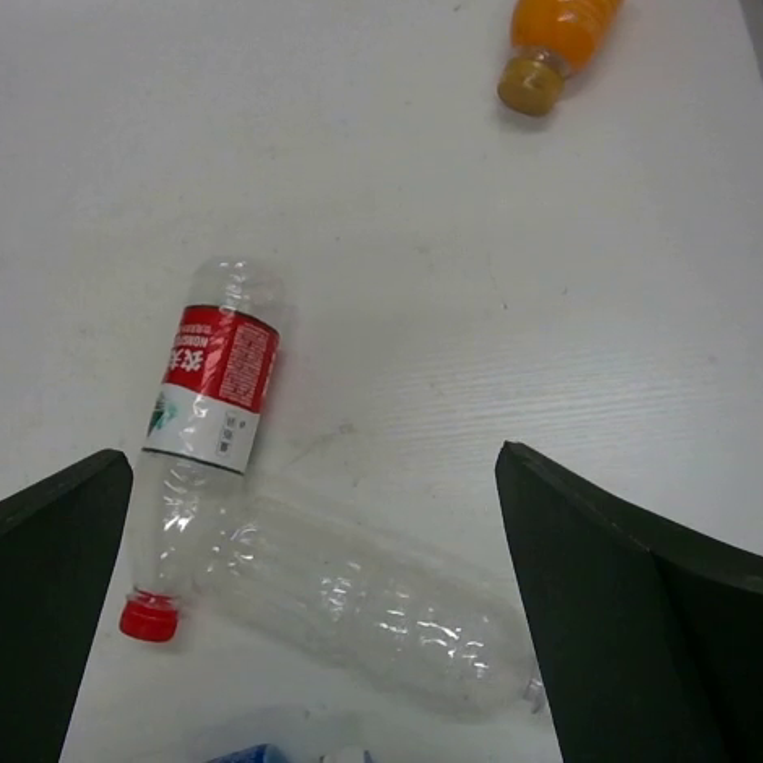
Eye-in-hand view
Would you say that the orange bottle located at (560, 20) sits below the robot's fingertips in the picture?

no

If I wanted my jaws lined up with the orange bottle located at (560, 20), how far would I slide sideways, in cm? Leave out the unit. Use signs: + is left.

-14.9

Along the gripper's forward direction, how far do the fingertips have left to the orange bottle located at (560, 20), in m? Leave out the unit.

0.346

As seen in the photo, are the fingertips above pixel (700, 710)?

yes

